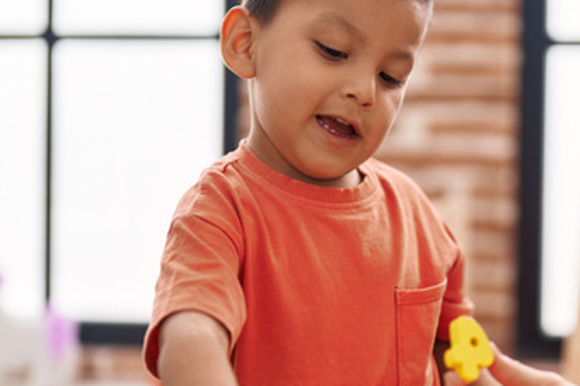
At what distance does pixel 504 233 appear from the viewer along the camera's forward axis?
2378 millimetres

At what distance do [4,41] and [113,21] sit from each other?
0.27m

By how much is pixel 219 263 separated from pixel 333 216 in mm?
174

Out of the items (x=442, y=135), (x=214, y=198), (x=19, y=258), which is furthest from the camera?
(x=19, y=258)

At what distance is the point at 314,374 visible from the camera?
0.97m

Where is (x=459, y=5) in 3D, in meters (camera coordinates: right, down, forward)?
(0.37, -0.40, 2.35)

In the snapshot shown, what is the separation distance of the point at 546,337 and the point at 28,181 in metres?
1.31

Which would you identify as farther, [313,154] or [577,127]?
[577,127]

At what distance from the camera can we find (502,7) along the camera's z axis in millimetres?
2347

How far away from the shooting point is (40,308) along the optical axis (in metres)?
2.73

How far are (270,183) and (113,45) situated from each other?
1.75 meters

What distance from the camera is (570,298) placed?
2.45 metres

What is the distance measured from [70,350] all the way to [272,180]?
1563 millimetres

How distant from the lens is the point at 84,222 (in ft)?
8.97

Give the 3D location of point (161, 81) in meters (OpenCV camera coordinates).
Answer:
(-0.31, -0.27, 2.68)

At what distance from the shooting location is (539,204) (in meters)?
2.41

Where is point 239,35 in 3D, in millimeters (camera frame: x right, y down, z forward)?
(-48, -154, 1084)

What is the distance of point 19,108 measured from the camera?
2760 mm

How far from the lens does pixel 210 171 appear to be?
100cm

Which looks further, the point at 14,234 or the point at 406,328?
the point at 14,234

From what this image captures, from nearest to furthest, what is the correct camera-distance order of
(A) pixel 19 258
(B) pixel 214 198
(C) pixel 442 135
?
(B) pixel 214 198
(C) pixel 442 135
(A) pixel 19 258

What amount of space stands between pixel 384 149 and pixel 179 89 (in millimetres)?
570
